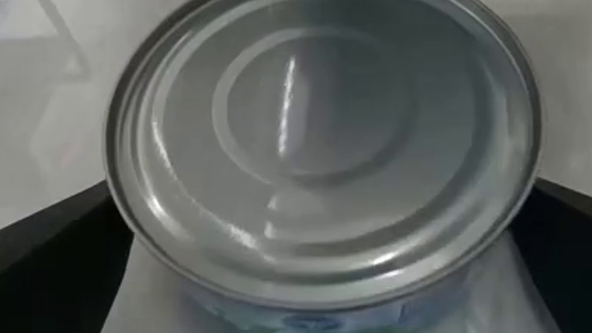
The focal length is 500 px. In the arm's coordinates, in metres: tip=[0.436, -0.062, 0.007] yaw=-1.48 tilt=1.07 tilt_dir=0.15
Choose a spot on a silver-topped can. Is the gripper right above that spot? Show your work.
Silver-topped can: pixel (321, 127)
Where the gripper would land: (326, 194)
Error right in the image: about 0.000 m
Error up in the image: about 0.000 m
Image right, in the arm's axes = (cos(yaw), sin(yaw)) = (cos(-1.48), sin(-1.48)) = (0.091, -0.996)
Image up, in the arm's axes = (-sin(yaw), cos(yaw)) = (0.996, 0.091)
Move = error right * image right + error up * image up = 0.000 * (0.091, -0.996) + 0.000 * (0.996, 0.091) = (0.000, 0.000) m
Target = tip + move = (0.436, -0.062) + (0.000, 0.000) = (0.436, -0.062) m
Length of the move = sqrt(0.000^2 + 0.000^2) = 0.000 m
Lined up (within 0.02 m)? 0.000 < 0.02, so yes
